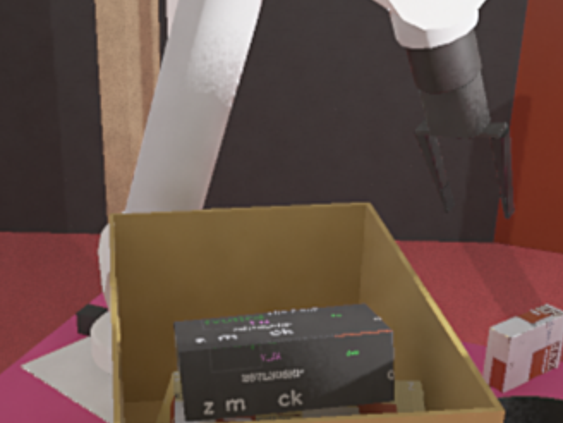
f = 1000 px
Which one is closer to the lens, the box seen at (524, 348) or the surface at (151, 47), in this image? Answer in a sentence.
Of the two, the box seen at (524, 348) and the surface at (151, 47), the one nearest the camera is the box seen at (524, 348).
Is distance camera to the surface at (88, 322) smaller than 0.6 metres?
No.
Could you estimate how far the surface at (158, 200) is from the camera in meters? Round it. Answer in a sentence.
The range from the camera to the surface at (158, 200) is 1.06 metres.
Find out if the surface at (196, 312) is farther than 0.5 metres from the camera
Yes.
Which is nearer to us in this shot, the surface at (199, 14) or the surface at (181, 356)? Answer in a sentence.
Of the surface at (199, 14) and the surface at (181, 356), the shallower in depth is the surface at (181, 356).
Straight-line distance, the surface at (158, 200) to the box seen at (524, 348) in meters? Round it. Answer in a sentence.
The estimated distance from the box seen at (524, 348) to the surface at (158, 200) is 0.43 metres.
